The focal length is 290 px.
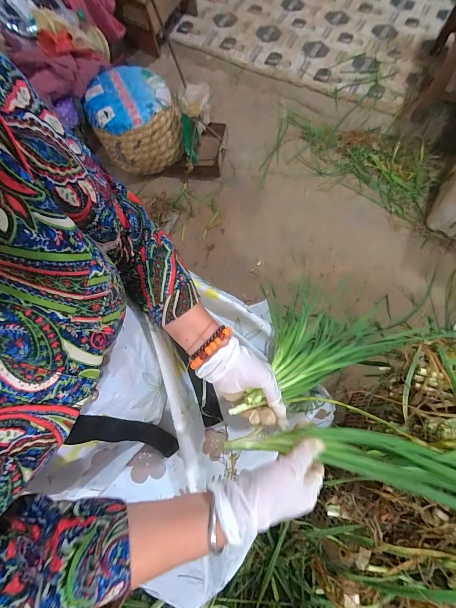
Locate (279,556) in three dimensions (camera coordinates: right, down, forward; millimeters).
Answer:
(122, 603, 685)

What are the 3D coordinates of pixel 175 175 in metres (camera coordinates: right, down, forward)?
(-0.219, -0.535, 1.198)

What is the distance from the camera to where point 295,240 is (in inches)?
42.09

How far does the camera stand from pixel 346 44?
160.5 centimetres

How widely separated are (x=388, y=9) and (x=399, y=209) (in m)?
1.558

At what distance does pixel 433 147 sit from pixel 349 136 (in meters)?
0.364

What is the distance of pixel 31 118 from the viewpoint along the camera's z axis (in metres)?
0.181

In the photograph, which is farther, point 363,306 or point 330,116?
point 330,116

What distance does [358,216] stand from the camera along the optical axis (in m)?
1.101

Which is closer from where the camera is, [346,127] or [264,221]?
[264,221]

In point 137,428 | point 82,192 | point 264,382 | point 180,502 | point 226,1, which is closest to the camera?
point 82,192

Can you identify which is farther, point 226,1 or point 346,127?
point 226,1

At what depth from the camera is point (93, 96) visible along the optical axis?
1.019 metres

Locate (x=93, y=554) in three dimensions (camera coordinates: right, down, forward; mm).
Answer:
(-116, 216, 248)

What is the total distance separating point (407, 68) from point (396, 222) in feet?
3.317

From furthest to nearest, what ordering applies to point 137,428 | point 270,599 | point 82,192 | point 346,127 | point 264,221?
1. point 346,127
2. point 264,221
3. point 270,599
4. point 137,428
5. point 82,192

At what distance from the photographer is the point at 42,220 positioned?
0.179 meters

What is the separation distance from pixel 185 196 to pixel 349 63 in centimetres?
115.9

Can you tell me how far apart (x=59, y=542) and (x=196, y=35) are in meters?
2.096

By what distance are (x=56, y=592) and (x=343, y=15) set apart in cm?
266.0

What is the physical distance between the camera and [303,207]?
1.139 m

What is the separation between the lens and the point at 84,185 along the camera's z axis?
0.750ft

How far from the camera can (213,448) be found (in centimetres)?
47.4
